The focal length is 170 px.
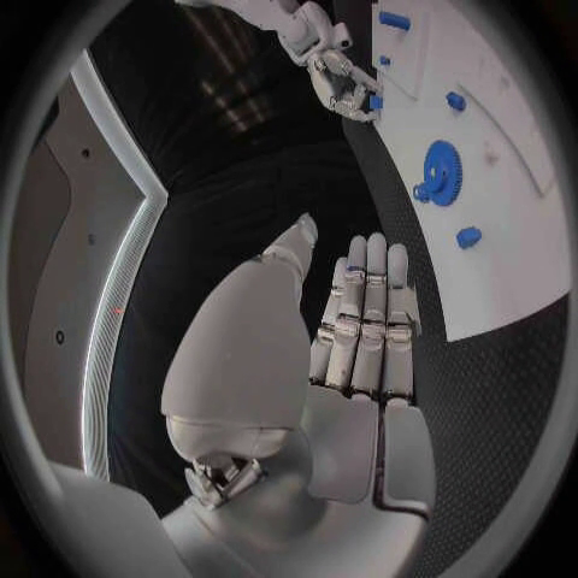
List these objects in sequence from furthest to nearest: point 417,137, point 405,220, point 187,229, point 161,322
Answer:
point 187,229, point 161,322, point 405,220, point 417,137

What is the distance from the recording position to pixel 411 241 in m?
0.239

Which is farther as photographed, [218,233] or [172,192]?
[172,192]

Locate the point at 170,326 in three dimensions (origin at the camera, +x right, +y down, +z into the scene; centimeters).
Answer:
(-71.5, 18.2, 78.4)

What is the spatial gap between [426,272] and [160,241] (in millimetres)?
1629

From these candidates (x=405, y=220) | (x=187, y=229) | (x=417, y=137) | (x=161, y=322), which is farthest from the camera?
(x=187, y=229)

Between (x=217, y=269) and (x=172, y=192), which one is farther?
(x=172, y=192)

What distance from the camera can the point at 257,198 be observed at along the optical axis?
106.6 centimetres

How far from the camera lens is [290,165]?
1.142 metres

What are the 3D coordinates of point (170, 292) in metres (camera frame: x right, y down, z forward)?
(-0.792, 0.020, 0.880)

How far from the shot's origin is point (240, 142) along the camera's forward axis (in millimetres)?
1135

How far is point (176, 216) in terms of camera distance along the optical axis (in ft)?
3.912

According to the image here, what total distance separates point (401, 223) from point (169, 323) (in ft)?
3.650

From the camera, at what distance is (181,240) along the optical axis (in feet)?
3.449

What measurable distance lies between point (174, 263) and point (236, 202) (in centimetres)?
57.4

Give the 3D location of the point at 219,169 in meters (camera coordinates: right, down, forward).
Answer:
(-0.692, -0.901, 1.299)

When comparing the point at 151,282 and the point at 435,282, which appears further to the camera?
the point at 151,282

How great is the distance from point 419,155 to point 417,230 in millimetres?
95

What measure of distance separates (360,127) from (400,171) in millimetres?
258

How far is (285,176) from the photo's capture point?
1.099m

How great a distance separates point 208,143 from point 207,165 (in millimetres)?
197

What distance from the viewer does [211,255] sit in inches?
37.08

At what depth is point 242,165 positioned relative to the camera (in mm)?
1292
